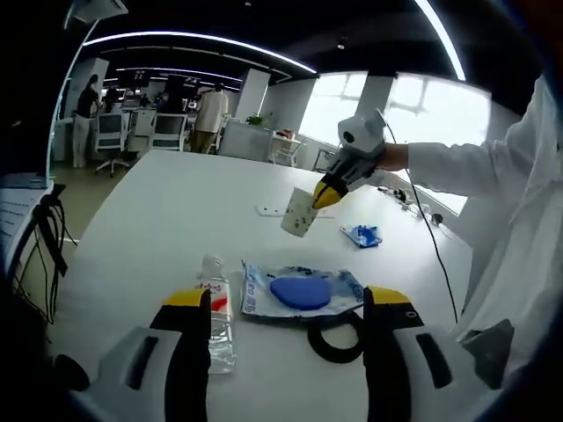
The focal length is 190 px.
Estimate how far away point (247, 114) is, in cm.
517.0
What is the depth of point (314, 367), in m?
0.179
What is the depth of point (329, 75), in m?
3.631
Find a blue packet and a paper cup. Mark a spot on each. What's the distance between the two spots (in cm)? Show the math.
Blue packet: at (364, 236), depth ≈ 55.9 cm
Paper cup: at (300, 215), depth ≈ 33.4 cm
Gap in the image plane ≈ 24.0 cm
Depth gap = 55.9 - 33.4 = 22.5 cm
Total distance = √(gap in the image plane² + depth gap²) = √(24.0² + 22.5²) = 32.9 cm
